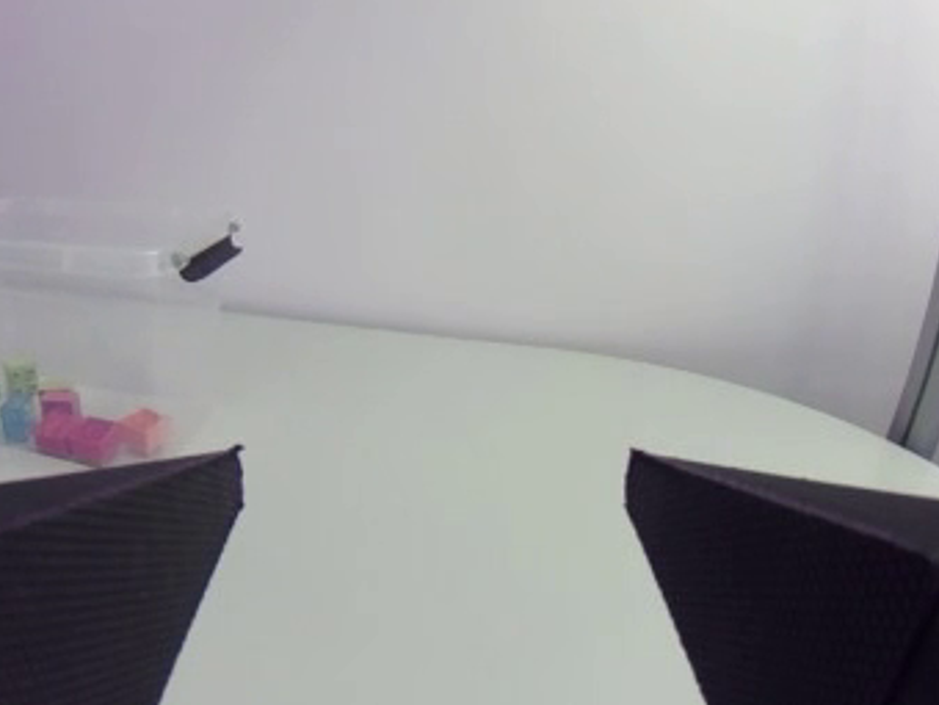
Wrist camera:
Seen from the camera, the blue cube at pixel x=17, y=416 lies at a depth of 0.411 m.
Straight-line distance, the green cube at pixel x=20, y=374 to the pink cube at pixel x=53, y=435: 0.055 m.
